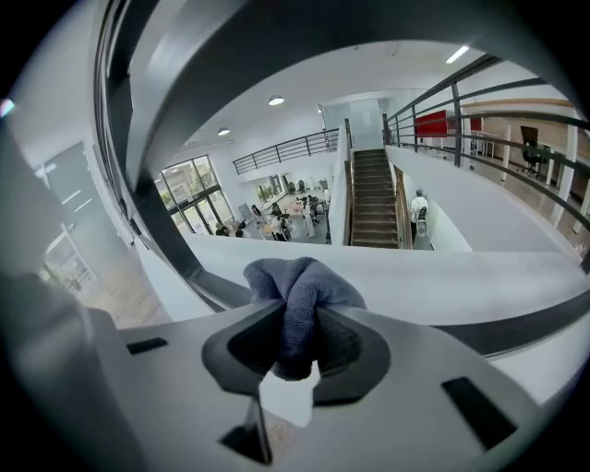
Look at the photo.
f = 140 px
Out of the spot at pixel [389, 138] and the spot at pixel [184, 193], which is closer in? the spot at pixel [389, 138]
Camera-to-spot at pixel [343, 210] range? 310 cm
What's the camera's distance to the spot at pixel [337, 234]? 257 cm
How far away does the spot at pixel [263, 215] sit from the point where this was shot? 567 cm
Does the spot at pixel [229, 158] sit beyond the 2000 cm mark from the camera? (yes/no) no
